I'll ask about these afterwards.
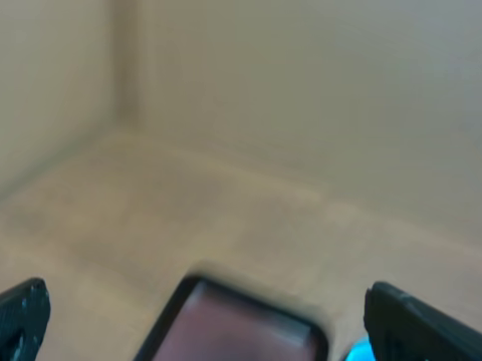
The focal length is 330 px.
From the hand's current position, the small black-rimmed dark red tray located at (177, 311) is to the left.
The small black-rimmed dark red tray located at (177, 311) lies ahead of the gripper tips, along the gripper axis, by 0.23 m.
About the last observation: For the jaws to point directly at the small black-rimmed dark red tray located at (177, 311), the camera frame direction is down.
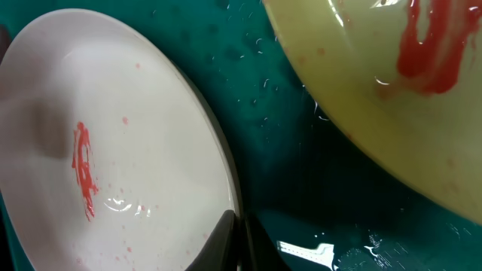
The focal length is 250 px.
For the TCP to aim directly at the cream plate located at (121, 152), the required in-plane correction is 0.07 m left and 0.00 m up.
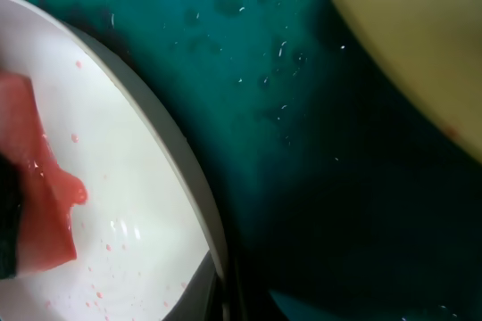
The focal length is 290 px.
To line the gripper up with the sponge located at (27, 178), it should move 0.09 m left and 0.01 m up.
